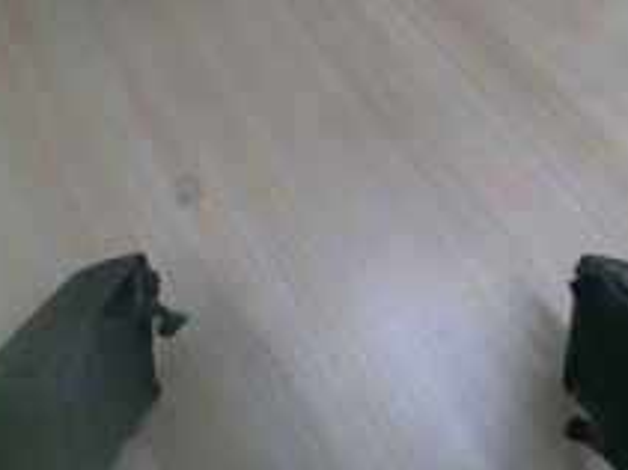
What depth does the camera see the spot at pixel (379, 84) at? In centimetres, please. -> about 13.0 cm
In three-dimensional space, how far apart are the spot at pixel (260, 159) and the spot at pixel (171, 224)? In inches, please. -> about 0.8 in
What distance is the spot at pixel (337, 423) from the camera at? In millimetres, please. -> about 102 mm
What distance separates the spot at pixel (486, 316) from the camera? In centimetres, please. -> about 10.9 cm
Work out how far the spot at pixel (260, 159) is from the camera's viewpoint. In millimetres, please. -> about 123 mm
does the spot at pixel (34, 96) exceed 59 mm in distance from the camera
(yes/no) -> yes
